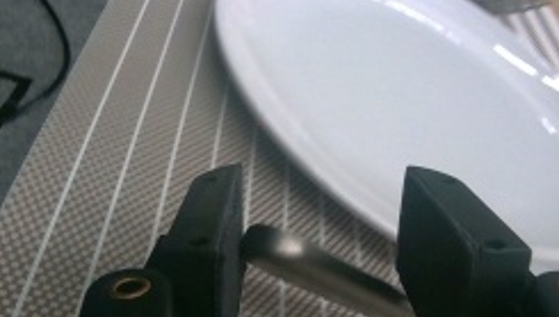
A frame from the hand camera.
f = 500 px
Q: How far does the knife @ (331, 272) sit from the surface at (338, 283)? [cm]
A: ~0.4 centimeters.
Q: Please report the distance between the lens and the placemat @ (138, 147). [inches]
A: ~6.2 inches.
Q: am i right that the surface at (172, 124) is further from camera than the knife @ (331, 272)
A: Yes.
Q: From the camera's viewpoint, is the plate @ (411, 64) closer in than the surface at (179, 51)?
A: No.
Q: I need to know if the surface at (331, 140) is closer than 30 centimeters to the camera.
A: Yes.
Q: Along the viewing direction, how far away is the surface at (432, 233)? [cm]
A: ~8.8 centimeters.
